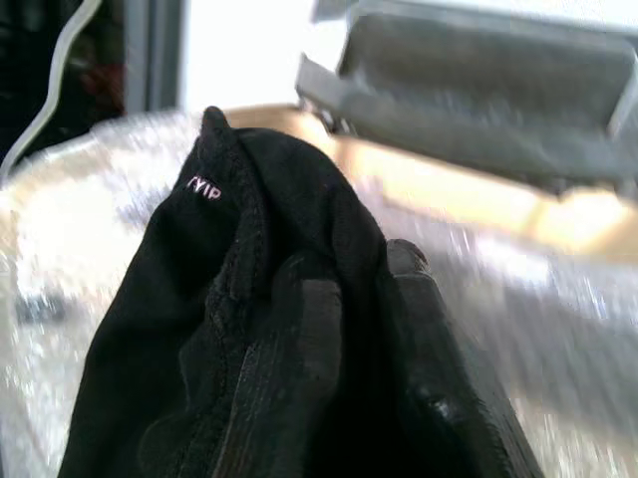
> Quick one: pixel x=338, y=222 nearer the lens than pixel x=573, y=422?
yes
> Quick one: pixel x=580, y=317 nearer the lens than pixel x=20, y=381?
yes
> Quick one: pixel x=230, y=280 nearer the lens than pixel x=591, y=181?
yes
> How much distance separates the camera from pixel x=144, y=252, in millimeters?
~126 mm
